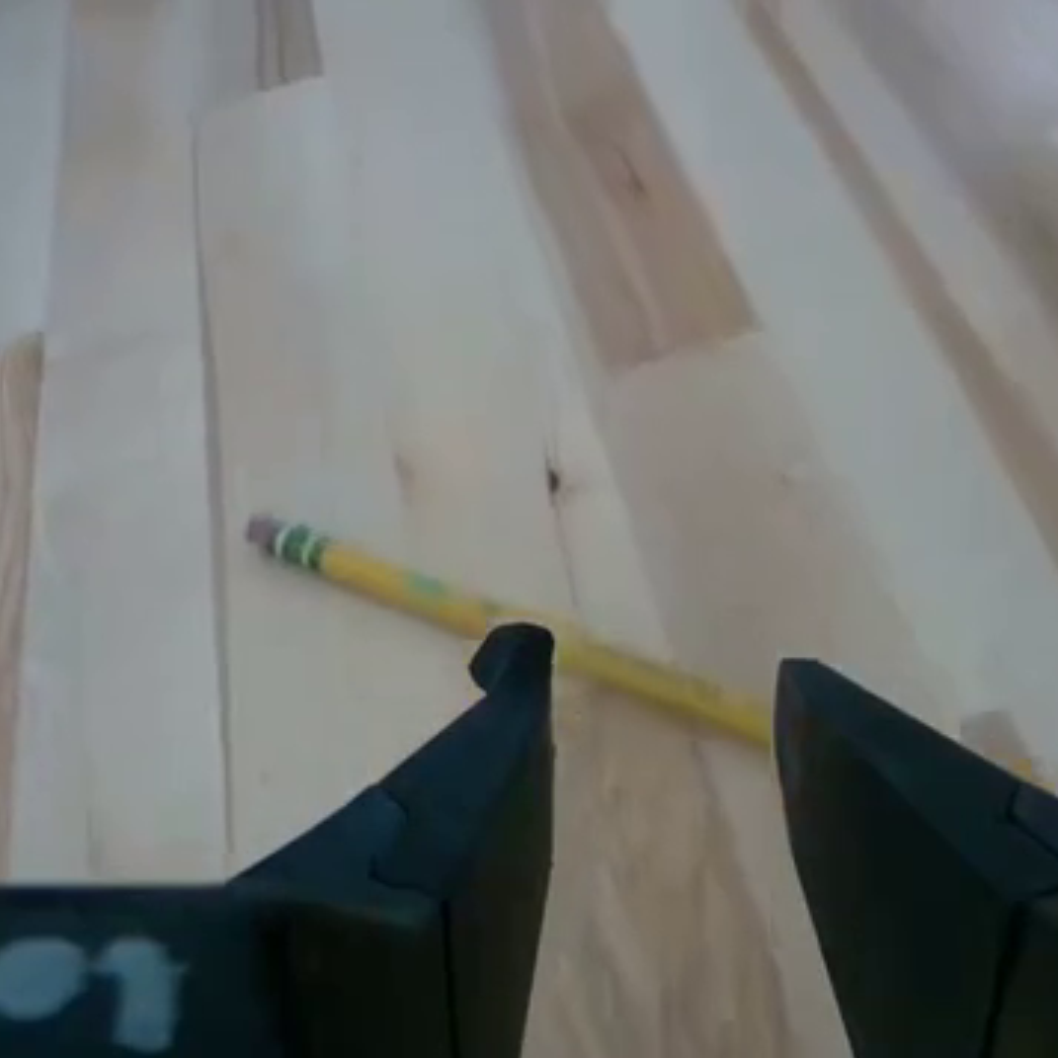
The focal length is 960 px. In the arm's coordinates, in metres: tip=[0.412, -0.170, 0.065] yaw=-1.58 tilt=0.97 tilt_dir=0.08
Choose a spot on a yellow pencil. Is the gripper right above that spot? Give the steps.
Yellow pencil: at (466, 611)
Where the gripper would land: (699, 878)
Offset right in the picture ≈ -0.043 m
Offset up in the picture ≈ 0.054 m
Picture right, in the arm's axes = (cos(yaw), sin(yaw)) = (cos(-1.58), sin(-1.58)) = (-0.009, -1.000)
Picture up, in the arm's axes = (-sin(yaw), cos(yaw)) = (1.000, -0.009)
Move = offset right * picture right + offset up * picture up = -0.043 * (-0.009, -1.000) + 0.054 * (1.000, -0.009) = (0.054, 0.043) m
New position = tip + move = (0.412, -0.170) + (0.054, 0.043) = (0.466, -0.127) m
Length of the move = sqrt(0.054^2 + 0.043^2) = 0.069 m
Lined up (within 0.02 m)? 0.069 >= 0.02, so no
